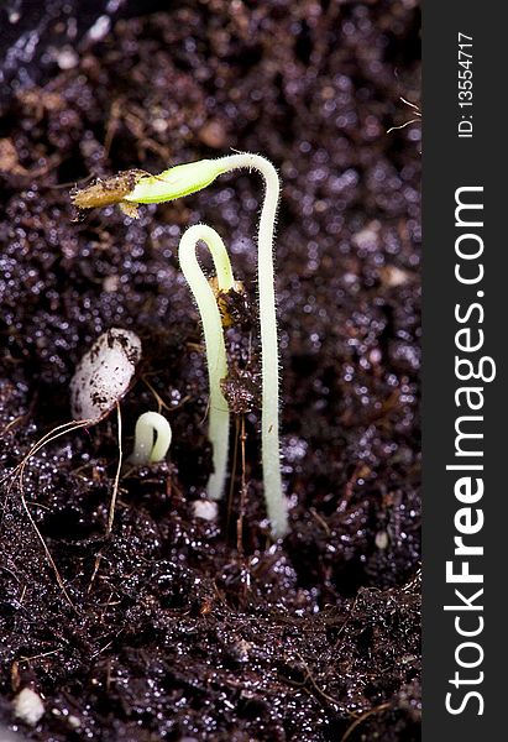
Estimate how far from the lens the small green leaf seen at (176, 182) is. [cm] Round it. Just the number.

8

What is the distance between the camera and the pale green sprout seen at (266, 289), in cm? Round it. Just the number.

9

